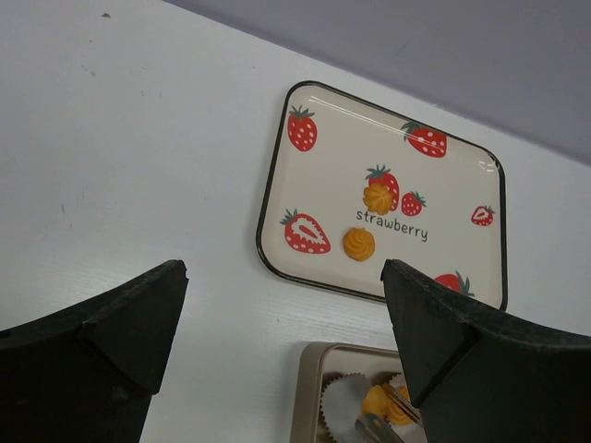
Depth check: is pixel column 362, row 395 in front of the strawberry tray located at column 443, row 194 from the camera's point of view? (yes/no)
yes

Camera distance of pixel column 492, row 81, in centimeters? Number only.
50.4

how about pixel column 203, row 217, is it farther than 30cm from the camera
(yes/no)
yes

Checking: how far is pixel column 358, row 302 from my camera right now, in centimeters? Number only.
42.8

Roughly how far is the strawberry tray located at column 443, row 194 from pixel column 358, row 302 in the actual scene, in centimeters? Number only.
20.8

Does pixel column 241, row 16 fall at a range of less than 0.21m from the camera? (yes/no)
no

